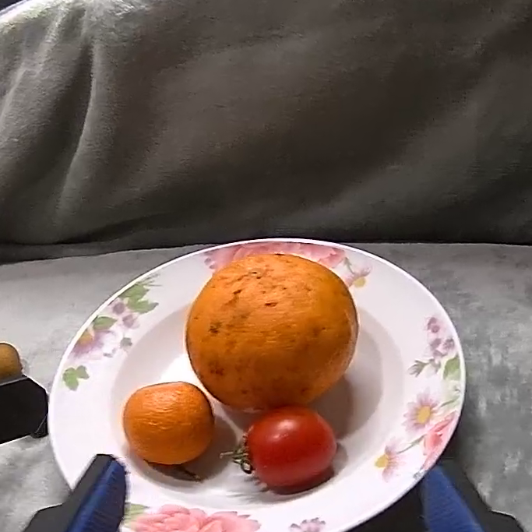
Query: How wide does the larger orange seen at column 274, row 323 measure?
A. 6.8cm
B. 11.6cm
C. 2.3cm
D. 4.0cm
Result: A. 6.8cm
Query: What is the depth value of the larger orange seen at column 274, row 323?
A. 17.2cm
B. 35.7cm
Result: A. 17.2cm
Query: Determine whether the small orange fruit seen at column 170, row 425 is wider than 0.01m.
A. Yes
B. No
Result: A. Yes
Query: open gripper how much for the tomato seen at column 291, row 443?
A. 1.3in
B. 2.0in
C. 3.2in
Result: A. 1.3in
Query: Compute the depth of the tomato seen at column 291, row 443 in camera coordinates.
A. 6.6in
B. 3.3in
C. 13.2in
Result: A. 6.6in
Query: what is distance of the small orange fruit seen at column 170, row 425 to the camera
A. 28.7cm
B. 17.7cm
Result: B. 17.7cm
